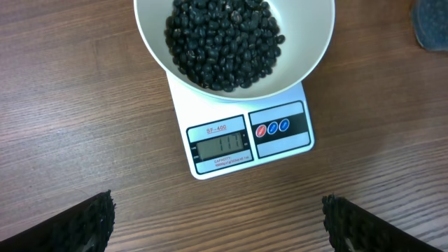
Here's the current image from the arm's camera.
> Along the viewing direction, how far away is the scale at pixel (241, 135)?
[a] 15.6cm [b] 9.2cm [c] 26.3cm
c
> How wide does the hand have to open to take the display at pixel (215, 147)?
2.1cm
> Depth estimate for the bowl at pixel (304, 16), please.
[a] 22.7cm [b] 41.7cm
a
